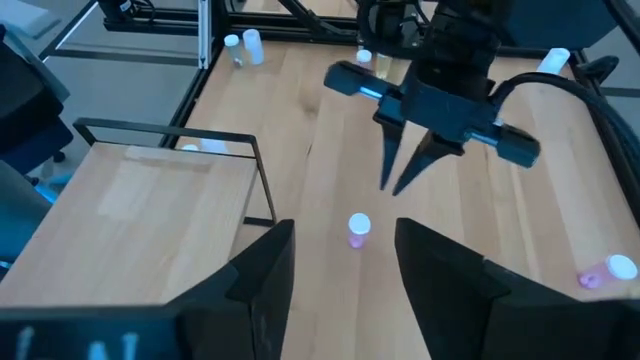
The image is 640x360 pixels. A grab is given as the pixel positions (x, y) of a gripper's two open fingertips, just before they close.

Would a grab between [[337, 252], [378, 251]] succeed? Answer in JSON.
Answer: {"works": false, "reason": "slips"}

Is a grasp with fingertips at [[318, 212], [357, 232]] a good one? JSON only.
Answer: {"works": false, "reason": "finger_hits_object"}

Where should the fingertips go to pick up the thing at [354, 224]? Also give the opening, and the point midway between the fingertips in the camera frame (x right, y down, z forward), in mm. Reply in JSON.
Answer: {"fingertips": [[340, 229], [375, 236]], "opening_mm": 48, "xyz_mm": [53, 74, 426]}

